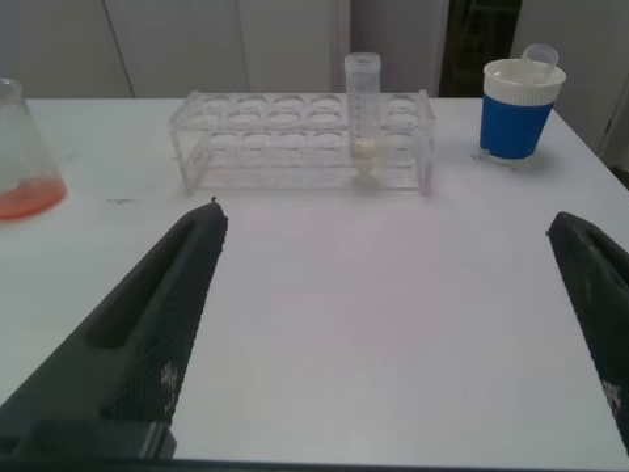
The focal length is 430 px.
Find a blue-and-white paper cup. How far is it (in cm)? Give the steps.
Location: (516, 102)
Edge pixels: (519, 161), (525, 64)
Span in pixels = √((525 − 519)² + (161 − 64)²) = 97 px
Real span ≈ 9.8 cm
Distance from the camera = focal length × real span / span in pixels = 430 × 9.8 / 97 = 43.4 cm
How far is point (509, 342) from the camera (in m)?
0.278
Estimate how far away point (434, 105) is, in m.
0.577
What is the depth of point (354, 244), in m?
0.355
